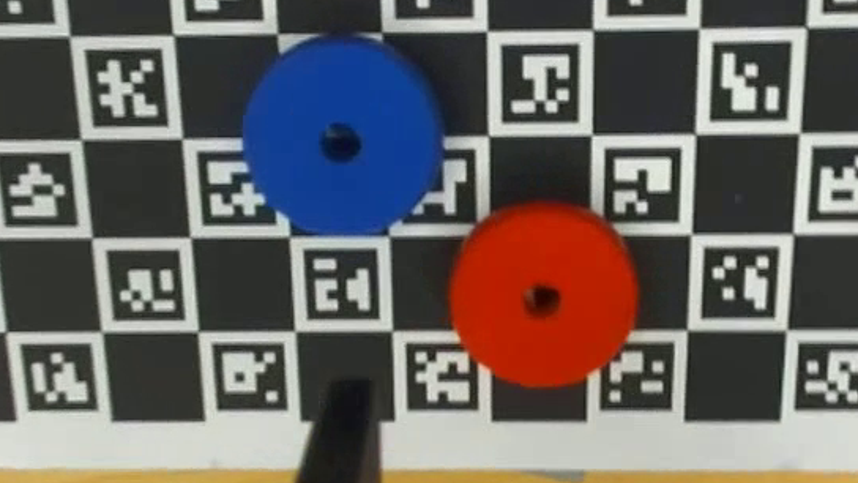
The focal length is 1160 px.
To help someone find the blue disc @ (303, 106), should I tell them to look right of the orange-red disc @ (573, 248) in the image?

no

If the orange-red disc @ (573, 248) had to be moved to sit on the centre marker, should it go right or left?

left

